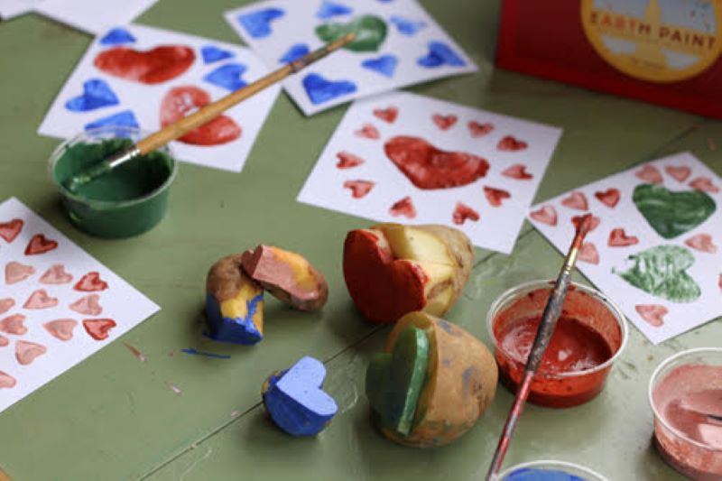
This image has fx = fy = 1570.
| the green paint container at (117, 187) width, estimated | 6.6cm |
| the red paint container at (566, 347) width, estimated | 6.3cm |
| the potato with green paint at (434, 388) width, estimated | 5.7cm |
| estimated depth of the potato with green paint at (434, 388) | 68.4cm |
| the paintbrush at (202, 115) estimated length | 16.7cm |
